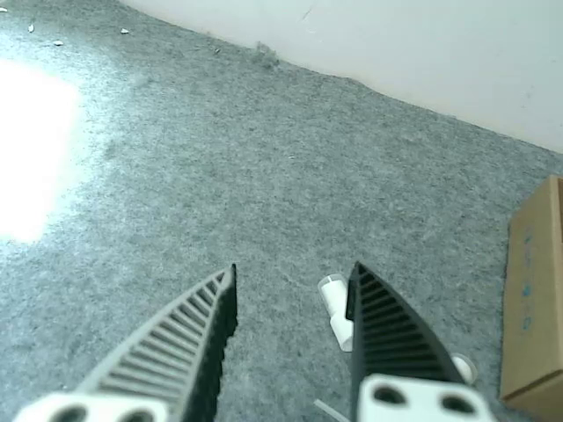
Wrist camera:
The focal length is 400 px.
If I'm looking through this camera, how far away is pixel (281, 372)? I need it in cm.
23.0 cm.

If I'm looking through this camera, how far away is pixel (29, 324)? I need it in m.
I'd estimate 0.227 m.

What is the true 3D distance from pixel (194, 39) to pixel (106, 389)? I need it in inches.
Close to 14.7 in.

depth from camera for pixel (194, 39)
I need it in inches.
Roughly 15.4 in from the viewpoint.

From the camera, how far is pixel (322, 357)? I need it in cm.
Approximately 23.9 cm.

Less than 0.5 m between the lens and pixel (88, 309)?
Yep.

